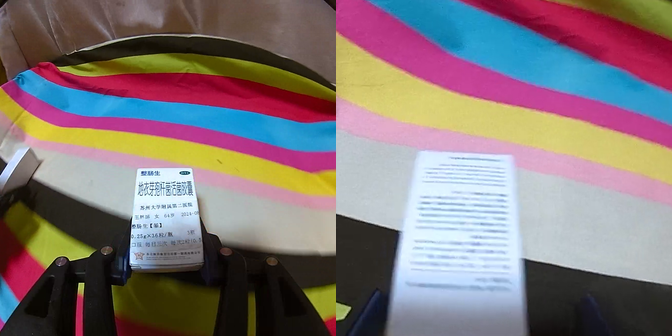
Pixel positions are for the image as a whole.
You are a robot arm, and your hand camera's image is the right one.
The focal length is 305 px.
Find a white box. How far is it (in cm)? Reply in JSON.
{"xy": [459, 258], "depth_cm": 9.9}
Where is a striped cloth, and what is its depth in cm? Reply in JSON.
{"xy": [579, 110], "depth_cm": 22.9}
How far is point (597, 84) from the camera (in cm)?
25.6
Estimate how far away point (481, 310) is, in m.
0.090
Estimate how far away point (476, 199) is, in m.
0.114
